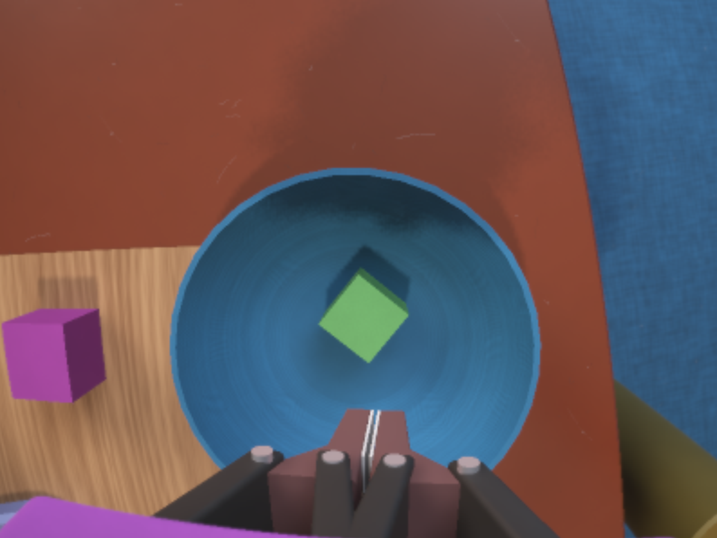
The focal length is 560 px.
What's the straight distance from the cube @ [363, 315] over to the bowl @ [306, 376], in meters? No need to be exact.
0.06

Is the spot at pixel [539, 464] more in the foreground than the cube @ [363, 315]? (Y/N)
N.

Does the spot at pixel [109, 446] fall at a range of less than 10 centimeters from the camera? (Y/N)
N.

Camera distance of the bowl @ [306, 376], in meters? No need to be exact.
0.29

